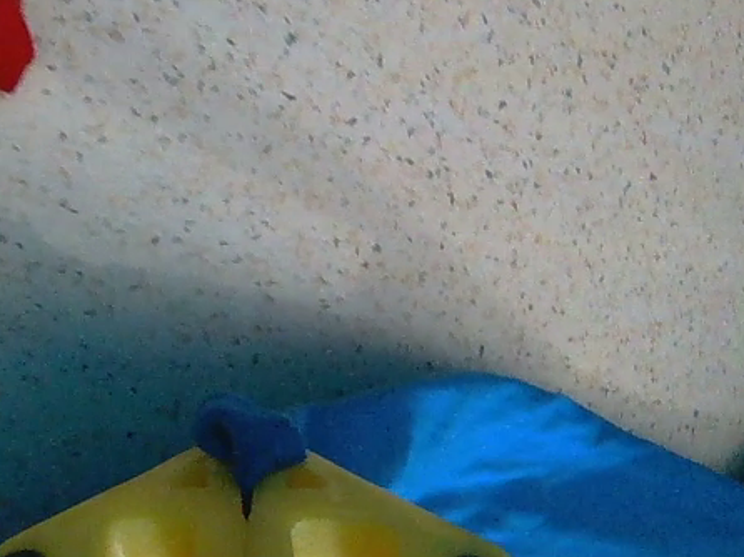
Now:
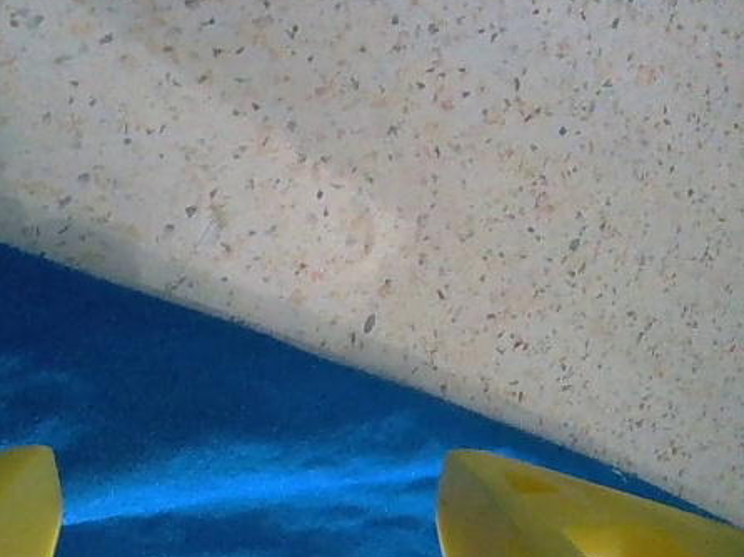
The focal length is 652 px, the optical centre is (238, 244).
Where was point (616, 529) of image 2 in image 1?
on the gripper
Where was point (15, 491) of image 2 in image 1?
on the gripper
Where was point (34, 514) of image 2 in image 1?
on the gripper
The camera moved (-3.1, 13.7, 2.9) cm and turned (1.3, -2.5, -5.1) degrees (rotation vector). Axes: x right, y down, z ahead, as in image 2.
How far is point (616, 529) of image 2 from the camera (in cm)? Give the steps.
In image 1: it moves with the camera, so can't triangulate
Depth ≈ 6.9 cm
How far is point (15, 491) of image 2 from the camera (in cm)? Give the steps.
In image 1: it moves with the camera, so can't triangulate
Depth ≈ 7.8 cm
